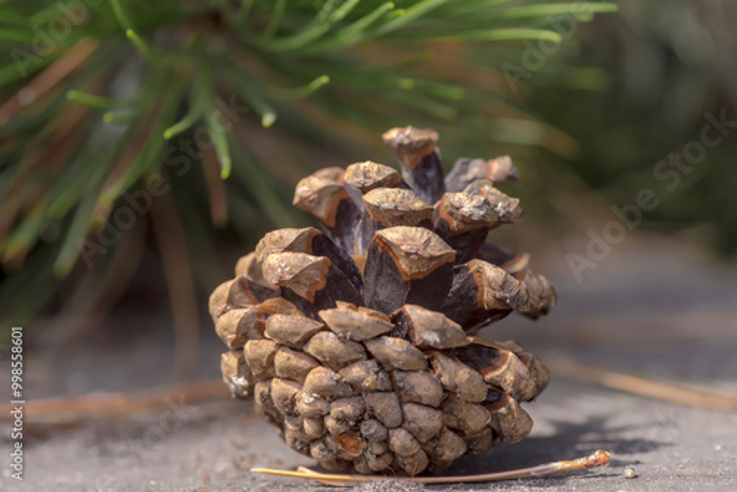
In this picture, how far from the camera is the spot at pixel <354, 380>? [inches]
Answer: Depth: 6.7in.
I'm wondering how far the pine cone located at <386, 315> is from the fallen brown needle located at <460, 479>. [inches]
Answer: approx 1.1in
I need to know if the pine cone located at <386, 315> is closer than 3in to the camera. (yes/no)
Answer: no
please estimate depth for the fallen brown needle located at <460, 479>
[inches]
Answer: The depth is 6.9in.
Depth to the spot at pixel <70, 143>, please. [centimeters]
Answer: I'd say 26.0cm.
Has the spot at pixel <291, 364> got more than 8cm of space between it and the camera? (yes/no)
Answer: yes
